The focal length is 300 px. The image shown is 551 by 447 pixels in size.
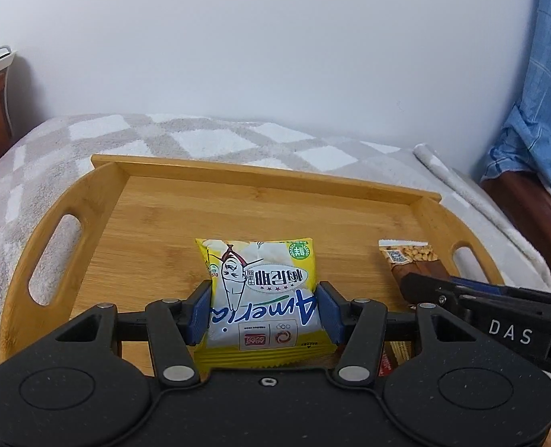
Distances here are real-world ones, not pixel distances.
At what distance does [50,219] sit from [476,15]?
25.71 inches

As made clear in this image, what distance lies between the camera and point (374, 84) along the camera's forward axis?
446 mm

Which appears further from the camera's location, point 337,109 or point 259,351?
point 337,109

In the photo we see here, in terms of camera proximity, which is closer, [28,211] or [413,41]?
[28,211]

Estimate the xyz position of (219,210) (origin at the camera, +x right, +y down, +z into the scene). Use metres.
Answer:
(-0.048, -0.011, 0.251)

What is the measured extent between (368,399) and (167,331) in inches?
2.27

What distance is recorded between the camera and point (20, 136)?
419mm

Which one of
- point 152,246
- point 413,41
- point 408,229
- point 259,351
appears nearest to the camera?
point 259,351

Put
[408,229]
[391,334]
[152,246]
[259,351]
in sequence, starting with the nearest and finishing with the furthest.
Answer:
[391,334] < [259,351] < [152,246] < [408,229]

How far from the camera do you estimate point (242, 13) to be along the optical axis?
1.160ft

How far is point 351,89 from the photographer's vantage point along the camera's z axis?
452 millimetres

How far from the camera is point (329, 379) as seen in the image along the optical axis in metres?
0.060

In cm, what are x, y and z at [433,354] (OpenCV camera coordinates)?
(4.0, 3.3, 6.3)

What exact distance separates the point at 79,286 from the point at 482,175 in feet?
2.536

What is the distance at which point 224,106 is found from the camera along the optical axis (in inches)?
18.02

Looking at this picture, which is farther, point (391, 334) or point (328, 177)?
point (328, 177)

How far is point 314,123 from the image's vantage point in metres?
0.491

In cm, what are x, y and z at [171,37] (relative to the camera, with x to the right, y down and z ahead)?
(-15.5, -27.9, 36.6)

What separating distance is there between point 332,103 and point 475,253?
343 mm

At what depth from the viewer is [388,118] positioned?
492 millimetres

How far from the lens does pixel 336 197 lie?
0.970 ft

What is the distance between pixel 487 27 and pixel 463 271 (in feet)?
1.495

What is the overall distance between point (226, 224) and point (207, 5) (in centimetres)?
33.5
